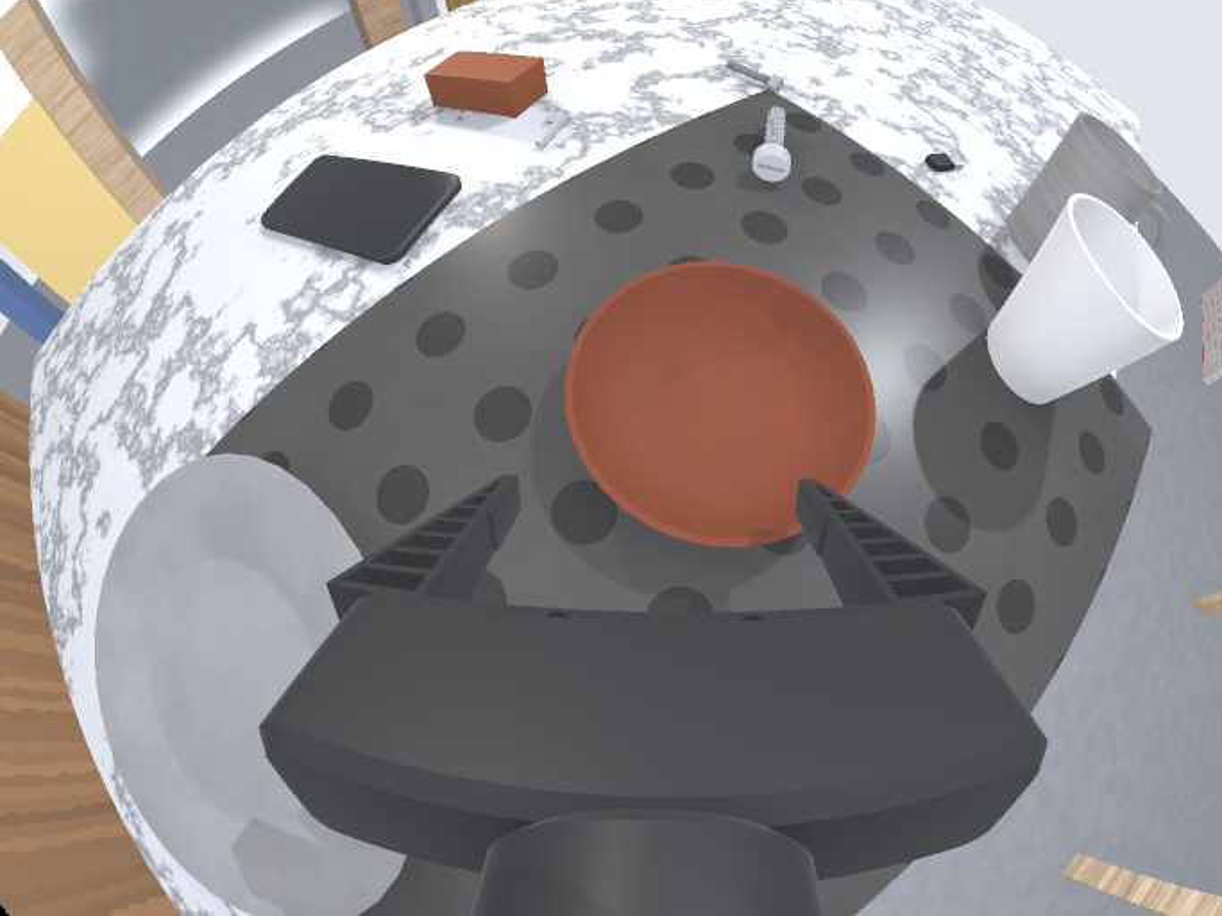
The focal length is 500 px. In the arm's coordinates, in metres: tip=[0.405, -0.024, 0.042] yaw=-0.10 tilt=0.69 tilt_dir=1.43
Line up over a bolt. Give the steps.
Bolt: pixel (773, 156)
Going straight down, the gripper lands at: (656, 508)
Error right in the picture ≈ 0.066 m
Error up in the picture ≈ 0.199 m
Picture right, in the arm's axes = (cos(yaw), sin(yaw)) = (cos(-0.10), sin(-0.10)) = (0.995, -0.100)
Picture up, in the arm's axes = (-sin(yaw), cos(yaw)) = (0.100, 0.995)
Move = error right · picture right + error up · picture up = 0.066 · (0.995, -0.100) + 0.199 · (0.100, 0.995) = (0.086, 0.191) m
Goal = tip + move = (0.405, -0.024) + (0.086, 0.191) = (0.491, 0.167) m
Distance to move = √(0.086² + 0.191²) = 0.209 m
Lined up before moving (within 0.02 m)? 0.209 ≥ 0.02, so no
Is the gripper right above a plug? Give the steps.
Plug: pixel (943, 161)
Going straight down, the gripper lands at: (656, 508)
Error right in the picture ≈ 0.208 m
Error up in the picture ≈ 0.249 m
Picture right, in the arm's axes = (cos(yaw), sin(yaw)) = (cos(-0.10), sin(-0.10)) = (0.995, -0.100)
Picture up, in the arm's axes = (-sin(yaw), cos(yaw)) = (0.100, 0.995)
Move = error right · picture right + error up · picture up = 0.208 · (0.995, -0.100) + 0.249 · (0.100, 0.995) = (0.232, 0.227) m
Goal = tip + move = (0.405, -0.024) + (0.232, 0.227) = (0.637, 0.203) m
Distance to move = √(0.232² + 0.227²) = 0.325 m
Lined up (within 0.02 m)? 0.325 ≥ 0.02, so no
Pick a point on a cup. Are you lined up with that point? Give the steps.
Cup: pixel (1079, 306)
Going straight down, the gripper lands at: (656, 508)
Error right in the picture ≈ 0.178 m
Error up in the picture ≈ 0.068 m
Picture right, in the arm's axes = (cos(yaw), sin(yaw)) = (cos(-0.10), sin(-0.10)) = (0.995, -0.100)
Picture up, in the arm's axes = (-sin(yaw), cos(yaw)) = (0.100, 0.995)
Move = error right · picture right + error up · picture up = 0.178 · (0.995, -0.100) + 0.068 · (0.100, 0.995) = (0.184, 0.050) m
Goal = tip + move = (0.405, -0.024) + (0.184, 0.050) = (0.589, 0.026) m
Distance to move = √(0.184² + 0.050²) = 0.191 m
Lined up (within 0.02 m)? 0.191 ≥ 0.02, so no
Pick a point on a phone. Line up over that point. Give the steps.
Phone: pixel (362, 206)
Going straight down, the gripper lands at: (656, 508)
Error right in the picture ≈ -0.182 m
Error up in the picture ≈ 0.179 m
Picture right, in the arm's axes = (cos(yaw), sin(yaw)) = (cos(-0.10), sin(-0.10)) = (0.995, -0.100)
Picture up, in the arm's axes = (-sin(yaw), cos(yaw)) = (0.100, 0.995)
Move = error right · picture right + error up · picture up = -0.182 · (0.995, -0.100) + 0.179 · (0.100, 0.995) = (-0.163, 0.196) m
Goal = tip + move = (0.405, -0.024) + (-0.163, 0.196) = (0.242, 0.172) m
Distance to move = √((-0.163)² + 0.196²) = 0.255 m
Lined up before moving (within 0.02 m)? 0.255 ≥ 0.02, so no
